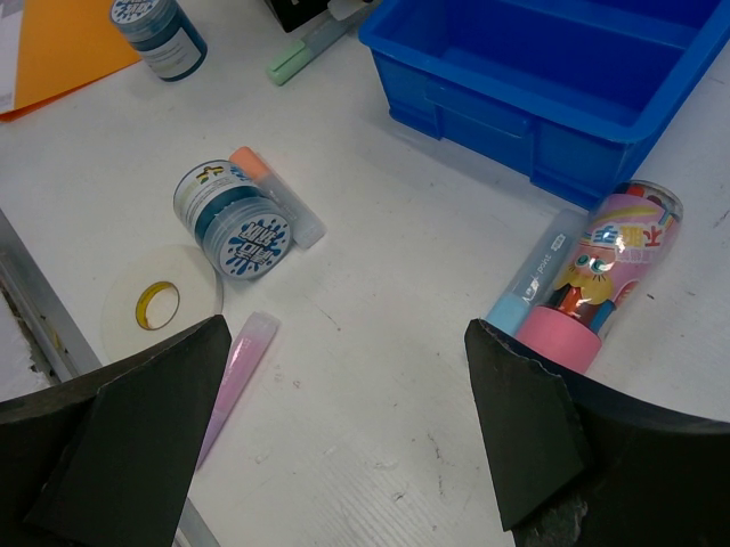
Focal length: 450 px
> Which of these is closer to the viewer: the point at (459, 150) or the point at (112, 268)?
the point at (459, 150)
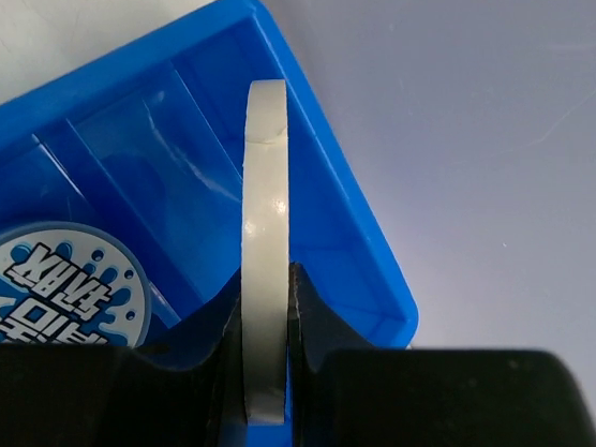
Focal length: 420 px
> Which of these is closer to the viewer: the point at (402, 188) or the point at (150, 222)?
the point at (150, 222)
